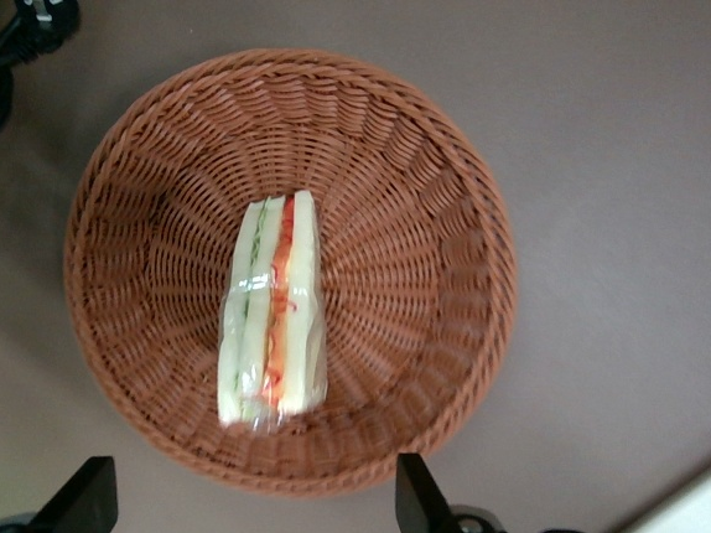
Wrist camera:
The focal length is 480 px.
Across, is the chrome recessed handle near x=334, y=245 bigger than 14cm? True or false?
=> chrome recessed handle not found
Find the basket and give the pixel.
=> x=414, y=248
